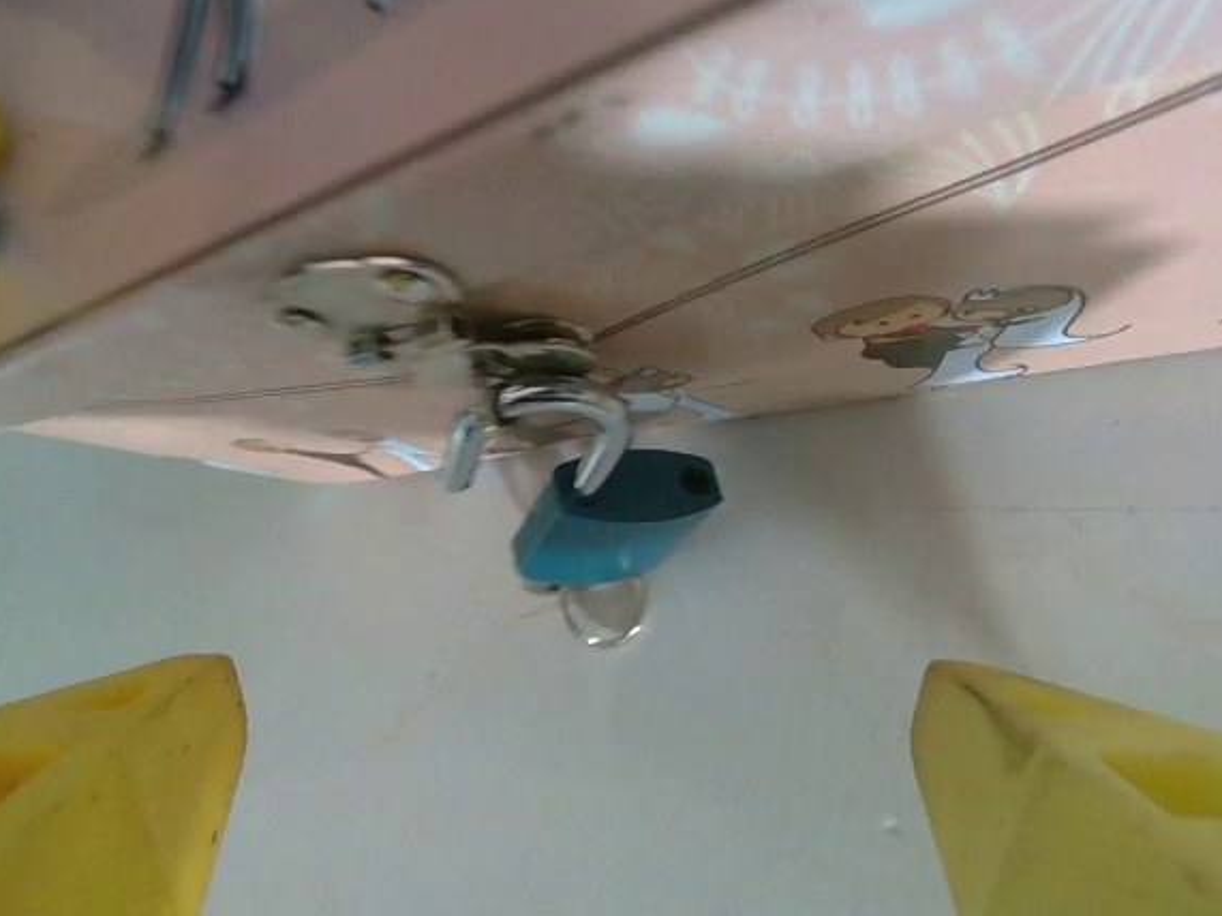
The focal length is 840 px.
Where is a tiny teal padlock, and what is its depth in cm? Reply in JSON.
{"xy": [606, 536], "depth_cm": 12.2}
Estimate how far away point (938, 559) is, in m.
0.113
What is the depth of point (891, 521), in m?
0.119
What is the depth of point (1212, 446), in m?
0.098
